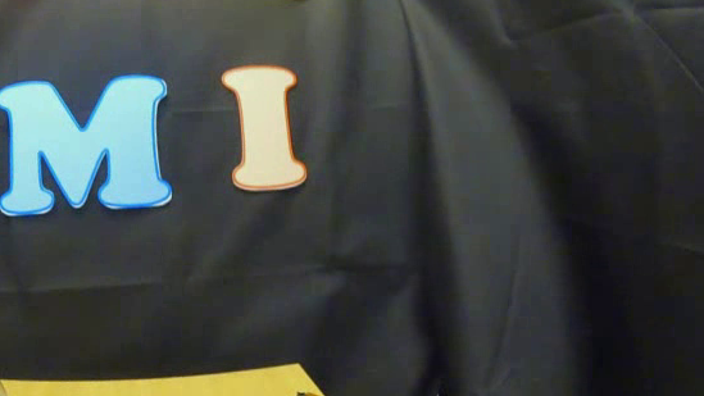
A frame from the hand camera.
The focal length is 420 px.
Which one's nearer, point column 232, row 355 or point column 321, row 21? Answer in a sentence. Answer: Comparing point column 232, row 355 with point column 321, row 21, the nearer to the camera is point column 232, row 355.
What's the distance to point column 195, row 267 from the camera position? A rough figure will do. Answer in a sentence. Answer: Along the camera's viewing axis, point column 195, row 267 is 75 cm out.
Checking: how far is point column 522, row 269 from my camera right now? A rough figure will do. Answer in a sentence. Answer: From where the picture was taken, point column 522, row 269 is about 80 cm away.
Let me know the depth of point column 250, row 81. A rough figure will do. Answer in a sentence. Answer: Looking through the camera, point column 250, row 81 is about 84 cm away.
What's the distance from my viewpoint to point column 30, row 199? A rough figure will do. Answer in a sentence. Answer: The camera is separated from point column 30, row 199 by 60 cm.
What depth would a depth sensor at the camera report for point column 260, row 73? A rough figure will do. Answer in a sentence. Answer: Measured from the camera, point column 260, row 73 is 85 cm away.
